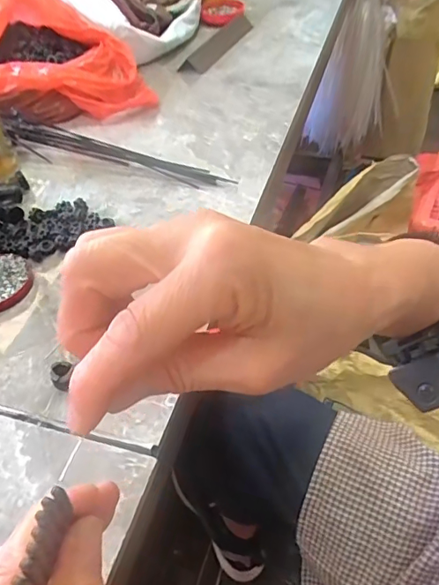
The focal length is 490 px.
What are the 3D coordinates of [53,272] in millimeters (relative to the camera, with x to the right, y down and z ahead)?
(-189, -23, 560)

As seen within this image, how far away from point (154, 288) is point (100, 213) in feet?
1.545

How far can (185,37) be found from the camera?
3.093ft

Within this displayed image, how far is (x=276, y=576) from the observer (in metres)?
0.984

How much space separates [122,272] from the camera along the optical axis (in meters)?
0.177

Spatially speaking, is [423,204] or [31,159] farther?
[423,204]

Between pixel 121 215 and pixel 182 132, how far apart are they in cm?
20.1

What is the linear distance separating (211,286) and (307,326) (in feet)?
0.141

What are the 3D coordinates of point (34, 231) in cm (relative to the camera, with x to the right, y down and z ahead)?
(-22.1, -7.3, 59.2)

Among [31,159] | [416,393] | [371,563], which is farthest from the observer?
[31,159]

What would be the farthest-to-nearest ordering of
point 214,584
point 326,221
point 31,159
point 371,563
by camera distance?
point 214,584, point 326,221, point 31,159, point 371,563

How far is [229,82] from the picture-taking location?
83.4 cm

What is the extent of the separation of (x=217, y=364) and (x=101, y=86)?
70.0cm

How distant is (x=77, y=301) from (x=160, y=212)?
45.1cm

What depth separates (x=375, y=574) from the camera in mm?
471

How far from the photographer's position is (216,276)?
0.531ft

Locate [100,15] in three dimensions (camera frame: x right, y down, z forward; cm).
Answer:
(-20.2, -47.1, 84.9)

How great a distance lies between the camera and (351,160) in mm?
1775

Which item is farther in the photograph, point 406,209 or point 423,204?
point 423,204

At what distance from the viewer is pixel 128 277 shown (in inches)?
7.01

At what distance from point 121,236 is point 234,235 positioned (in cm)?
4.2

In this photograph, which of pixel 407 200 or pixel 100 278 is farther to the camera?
pixel 407 200

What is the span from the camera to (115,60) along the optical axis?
82.2 centimetres
